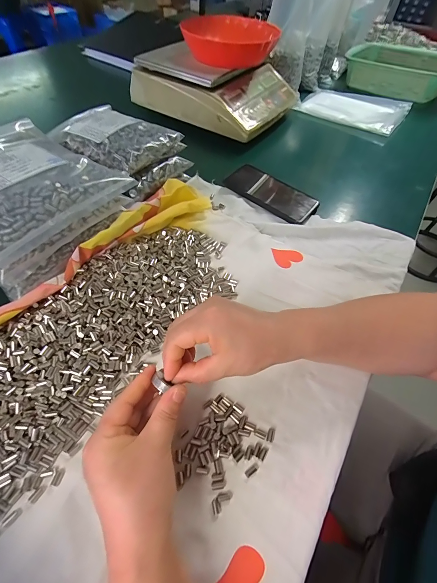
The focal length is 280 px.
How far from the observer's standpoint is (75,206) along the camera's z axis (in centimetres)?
34.0

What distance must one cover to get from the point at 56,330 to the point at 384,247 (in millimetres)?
467

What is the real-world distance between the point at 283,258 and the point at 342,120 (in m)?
0.524

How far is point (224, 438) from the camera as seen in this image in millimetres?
272

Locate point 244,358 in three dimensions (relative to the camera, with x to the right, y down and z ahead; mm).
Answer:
(22, 56, 235)

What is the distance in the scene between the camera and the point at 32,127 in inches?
16.69

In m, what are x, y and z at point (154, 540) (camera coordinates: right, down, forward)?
(-0.042, 0.161, 0.184)

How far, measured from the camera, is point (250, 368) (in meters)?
0.238

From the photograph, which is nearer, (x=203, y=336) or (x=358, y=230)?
(x=203, y=336)

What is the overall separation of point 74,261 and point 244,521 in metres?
0.328

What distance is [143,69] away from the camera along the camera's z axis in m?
0.617

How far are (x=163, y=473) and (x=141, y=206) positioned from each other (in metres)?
0.328

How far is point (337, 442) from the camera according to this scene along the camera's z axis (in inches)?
10.94

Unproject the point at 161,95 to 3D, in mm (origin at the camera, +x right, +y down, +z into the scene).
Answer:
(-126, -431, 626)

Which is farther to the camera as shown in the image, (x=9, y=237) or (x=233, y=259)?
(x=233, y=259)

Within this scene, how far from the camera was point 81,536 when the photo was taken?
0.228 metres

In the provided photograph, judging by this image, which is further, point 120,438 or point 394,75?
point 394,75

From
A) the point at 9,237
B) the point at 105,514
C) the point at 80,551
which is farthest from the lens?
the point at 9,237

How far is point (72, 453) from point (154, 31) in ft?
3.976

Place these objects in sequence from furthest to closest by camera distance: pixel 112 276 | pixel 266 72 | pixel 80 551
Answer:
pixel 266 72 > pixel 112 276 > pixel 80 551

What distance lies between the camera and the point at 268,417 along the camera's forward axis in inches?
11.39

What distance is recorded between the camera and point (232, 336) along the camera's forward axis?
232 mm

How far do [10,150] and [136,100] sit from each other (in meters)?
0.434
